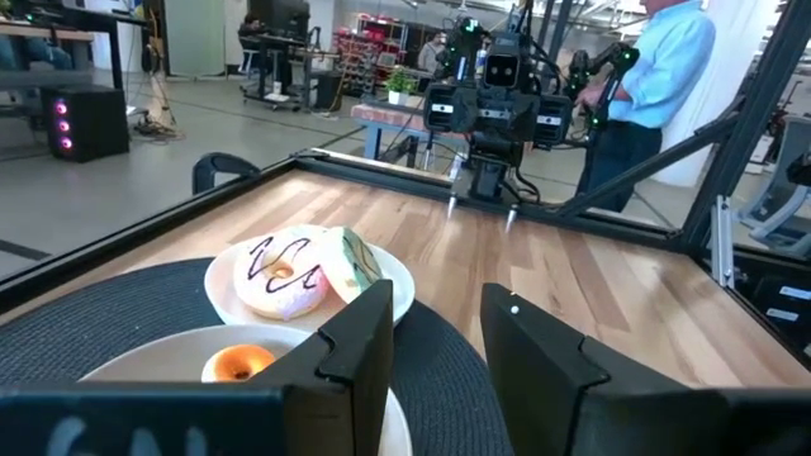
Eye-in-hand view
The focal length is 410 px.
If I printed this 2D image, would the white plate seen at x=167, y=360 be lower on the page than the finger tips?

Yes.

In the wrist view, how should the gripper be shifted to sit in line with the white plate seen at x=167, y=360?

Left by 0.173 metres and down by 0.119 metres.

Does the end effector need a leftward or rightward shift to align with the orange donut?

Left.

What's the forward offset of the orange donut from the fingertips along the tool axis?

0.135 metres.

